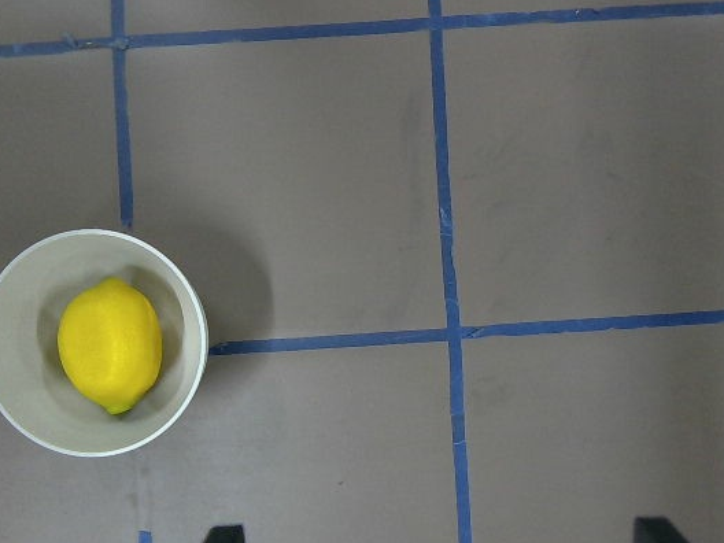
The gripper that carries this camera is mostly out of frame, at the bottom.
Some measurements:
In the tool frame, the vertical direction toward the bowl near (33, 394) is down.
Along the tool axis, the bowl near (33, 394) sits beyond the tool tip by 28.0 centimeters.
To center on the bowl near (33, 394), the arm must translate left.
